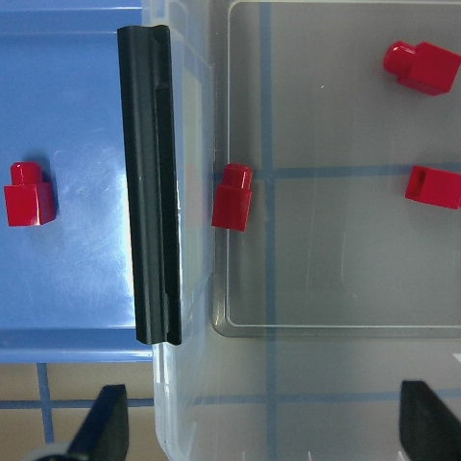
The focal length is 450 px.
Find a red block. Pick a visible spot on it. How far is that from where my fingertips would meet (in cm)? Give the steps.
Where the fingertips would meet: pixel (260, 392), depth ≈ 16.0 cm
Red block: pixel (425, 67), depth ≈ 37.0 cm
Ahead = object depth - fingertip depth = 37.0 - 16.0 = 21.0 cm
Right of the fingertips ≈ 15.4 cm
Down from the fingertips ≈ -19.5 cm
Straight-line distance = √(ahead² + right² + down²) = √(21.0² + 15.4² + (-19.5)²) = 32.5 cm
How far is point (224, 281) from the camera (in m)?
0.439
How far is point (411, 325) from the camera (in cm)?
44.7
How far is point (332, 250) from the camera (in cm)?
43.4
